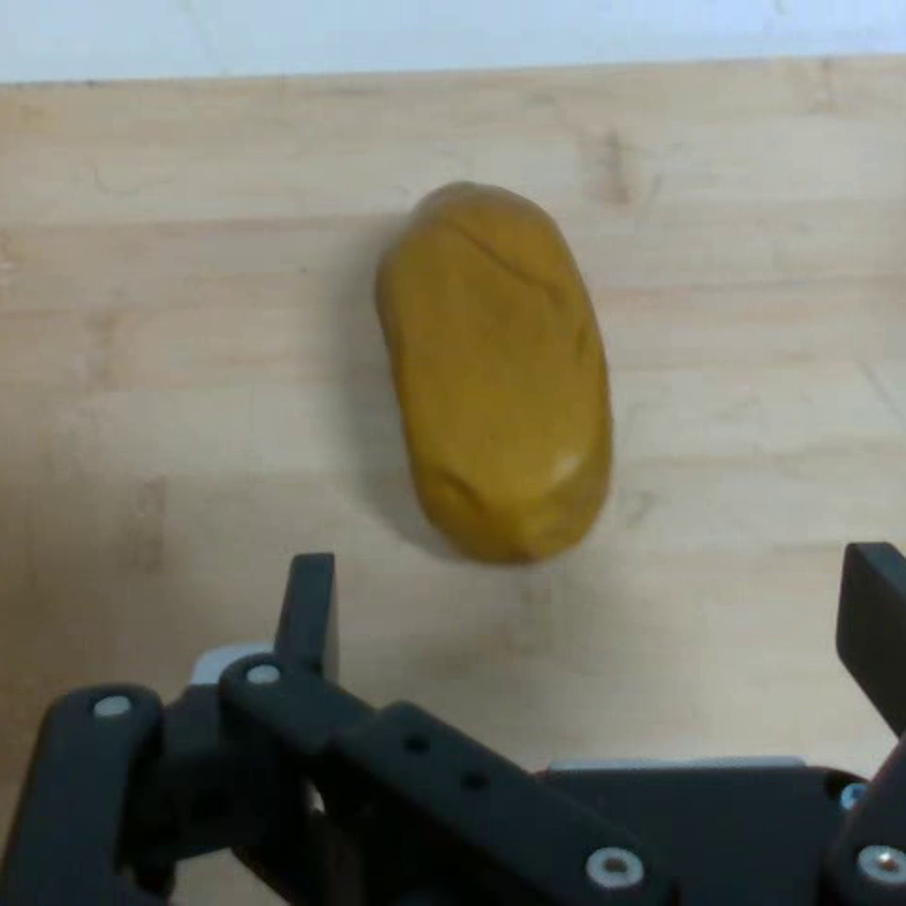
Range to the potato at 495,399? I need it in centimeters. 24.7 cm from the camera.
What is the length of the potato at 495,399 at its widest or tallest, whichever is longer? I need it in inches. close to 3.6 in
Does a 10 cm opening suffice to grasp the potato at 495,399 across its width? Yes
